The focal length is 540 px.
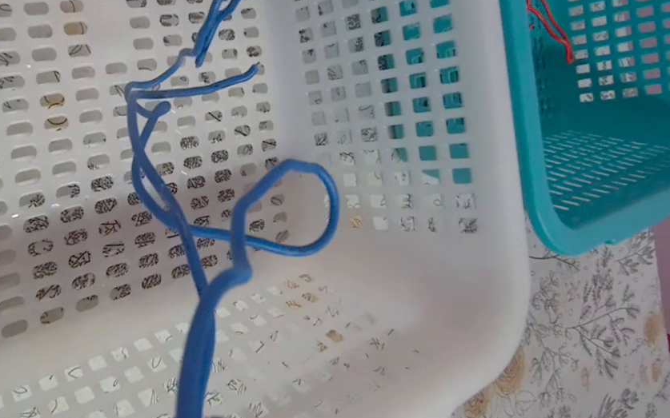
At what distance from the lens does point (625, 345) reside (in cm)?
57.0

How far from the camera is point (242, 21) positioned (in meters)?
0.269

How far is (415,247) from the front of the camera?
0.274 metres

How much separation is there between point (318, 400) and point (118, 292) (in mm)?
99

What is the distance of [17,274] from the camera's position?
7.95 inches

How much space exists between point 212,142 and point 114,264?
0.241 feet

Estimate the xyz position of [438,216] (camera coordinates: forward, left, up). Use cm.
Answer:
(26.5, -4.3, -0.2)

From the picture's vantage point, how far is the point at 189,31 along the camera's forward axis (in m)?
0.249

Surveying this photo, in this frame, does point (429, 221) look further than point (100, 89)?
Yes

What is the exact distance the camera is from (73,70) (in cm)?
21.1

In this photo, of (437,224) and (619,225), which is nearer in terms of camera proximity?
(437,224)

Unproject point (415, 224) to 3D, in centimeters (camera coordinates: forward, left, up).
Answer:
(27.3, -3.4, -0.6)

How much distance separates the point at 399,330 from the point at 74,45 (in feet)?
0.599

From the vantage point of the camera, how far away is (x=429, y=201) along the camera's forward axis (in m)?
0.266

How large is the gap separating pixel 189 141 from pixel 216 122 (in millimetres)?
17

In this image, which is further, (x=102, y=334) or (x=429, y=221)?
(x=429, y=221)

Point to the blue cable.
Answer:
[196,359]

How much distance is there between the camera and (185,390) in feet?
0.316
